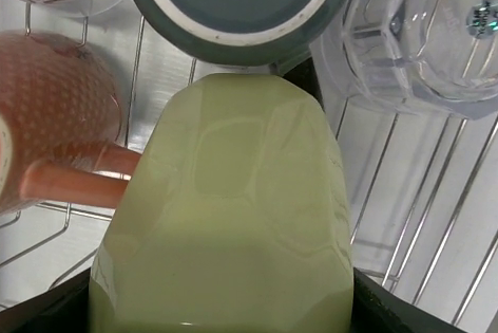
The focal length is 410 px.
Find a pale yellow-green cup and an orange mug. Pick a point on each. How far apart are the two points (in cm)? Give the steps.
Pale yellow-green cup: at (225, 251), depth ≈ 9.8 cm
Orange mug: at (3, 124), depth ≈ 13.6 cm
Offset across the image ≈ 8.5 cm
Depth offset = 13.6 - 9.8 = 3.8 cm
Total distance = sqrt(offset across the image^2 + depth offset^2) = sqrt(8.5^2 + 3.8^2) = 9.3 cm
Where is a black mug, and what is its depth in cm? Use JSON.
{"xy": [235, 7], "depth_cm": 13.5}
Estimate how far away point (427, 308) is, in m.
0.320
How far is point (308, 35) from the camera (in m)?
0.142
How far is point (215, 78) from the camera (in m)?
0.143
